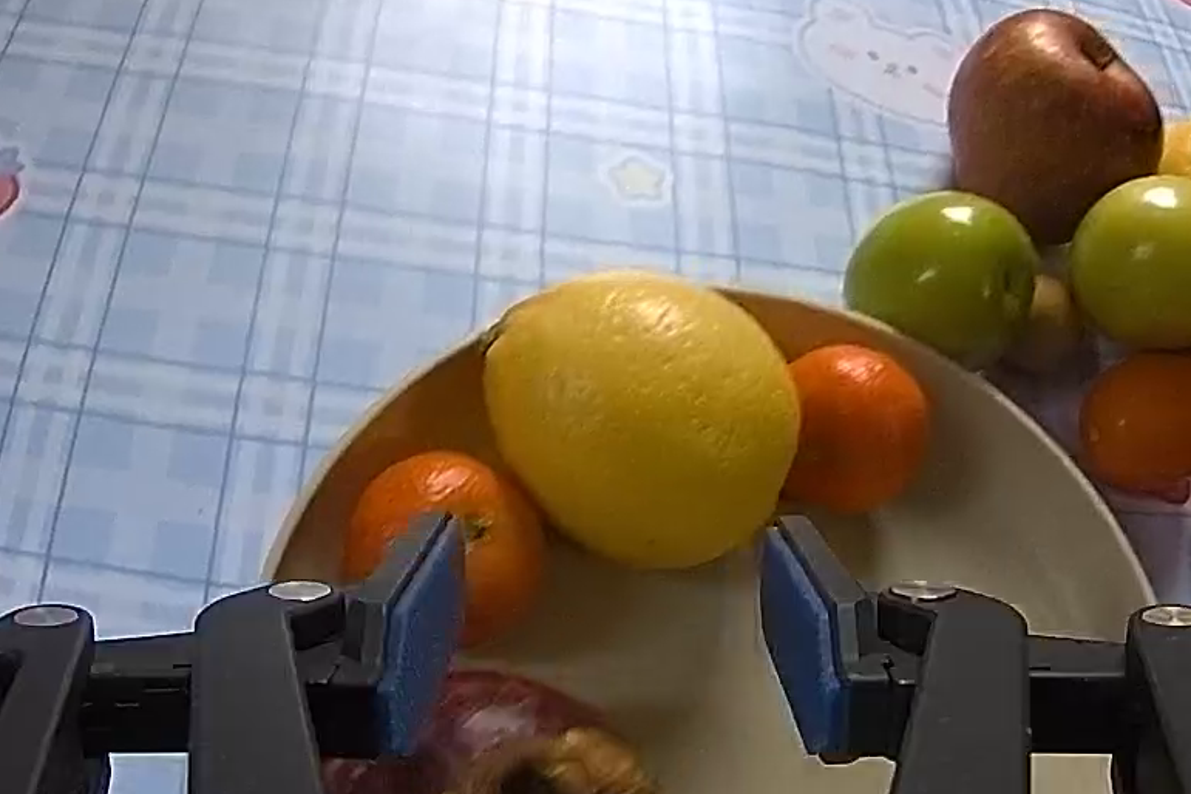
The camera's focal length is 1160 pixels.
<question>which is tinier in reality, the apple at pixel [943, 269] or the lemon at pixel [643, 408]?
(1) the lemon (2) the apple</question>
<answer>2</answer>
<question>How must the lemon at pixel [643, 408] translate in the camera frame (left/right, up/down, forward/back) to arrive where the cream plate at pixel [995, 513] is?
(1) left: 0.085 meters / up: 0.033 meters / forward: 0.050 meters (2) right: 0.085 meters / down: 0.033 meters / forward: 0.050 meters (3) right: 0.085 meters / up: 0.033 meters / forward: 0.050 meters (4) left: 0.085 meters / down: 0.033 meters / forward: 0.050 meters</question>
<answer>2</answer>
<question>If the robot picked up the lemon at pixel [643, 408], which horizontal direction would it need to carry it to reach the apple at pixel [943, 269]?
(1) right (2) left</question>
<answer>1</answer>
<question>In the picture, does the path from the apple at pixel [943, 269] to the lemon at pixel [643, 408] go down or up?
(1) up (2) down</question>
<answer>2</answer>
